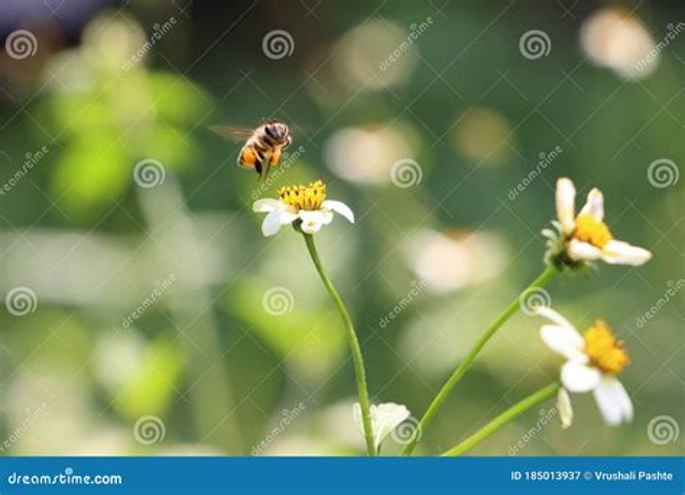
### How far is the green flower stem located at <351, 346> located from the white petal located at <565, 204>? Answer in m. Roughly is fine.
0.04

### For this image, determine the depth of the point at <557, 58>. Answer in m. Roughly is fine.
0.40

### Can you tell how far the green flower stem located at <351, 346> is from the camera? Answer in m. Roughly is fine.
0.25

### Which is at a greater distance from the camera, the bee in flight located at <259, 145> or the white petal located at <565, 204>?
bee in flight

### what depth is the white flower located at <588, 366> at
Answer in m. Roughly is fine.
0.26

